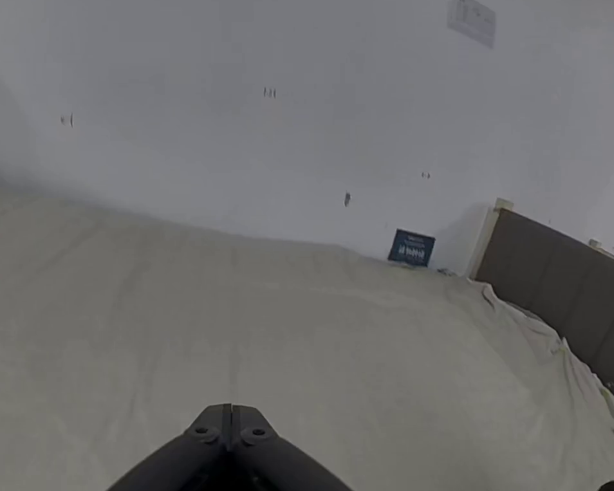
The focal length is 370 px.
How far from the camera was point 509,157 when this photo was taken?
1.350 m

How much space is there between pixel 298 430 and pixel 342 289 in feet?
1.648

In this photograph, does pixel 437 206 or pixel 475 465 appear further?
pixel 437 206

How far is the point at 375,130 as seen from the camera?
120.4 centimetres

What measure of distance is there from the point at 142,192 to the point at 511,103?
143.9 cm

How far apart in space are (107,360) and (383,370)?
0.444 metres

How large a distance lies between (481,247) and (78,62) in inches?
62.67

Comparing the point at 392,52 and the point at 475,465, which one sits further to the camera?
the point at 392,52

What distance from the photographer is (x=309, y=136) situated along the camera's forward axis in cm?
116.6

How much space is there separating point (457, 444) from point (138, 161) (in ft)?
3.703

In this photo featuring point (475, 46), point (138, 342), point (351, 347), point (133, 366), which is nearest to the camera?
point (133, 366)

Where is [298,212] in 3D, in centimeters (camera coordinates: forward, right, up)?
(123.9, -2.6, 11.3)

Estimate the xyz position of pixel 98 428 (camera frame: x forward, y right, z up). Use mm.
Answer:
(314, -216, -200)

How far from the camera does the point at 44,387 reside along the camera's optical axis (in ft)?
1.071

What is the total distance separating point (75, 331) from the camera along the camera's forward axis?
44.0 centimetres

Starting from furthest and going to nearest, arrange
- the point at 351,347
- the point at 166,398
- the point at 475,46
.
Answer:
the point at 475,46 → the point at 351,347 → the point at 166,398

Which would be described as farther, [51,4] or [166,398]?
[51,4]

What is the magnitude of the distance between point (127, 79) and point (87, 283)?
747 millimetres

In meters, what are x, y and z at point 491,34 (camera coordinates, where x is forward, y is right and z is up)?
(1.171, 0.752, 0.797)

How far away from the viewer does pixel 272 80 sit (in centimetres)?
108.0

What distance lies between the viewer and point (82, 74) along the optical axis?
93.2cm

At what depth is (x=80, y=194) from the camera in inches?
41.54

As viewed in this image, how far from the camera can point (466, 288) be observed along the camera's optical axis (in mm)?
1180
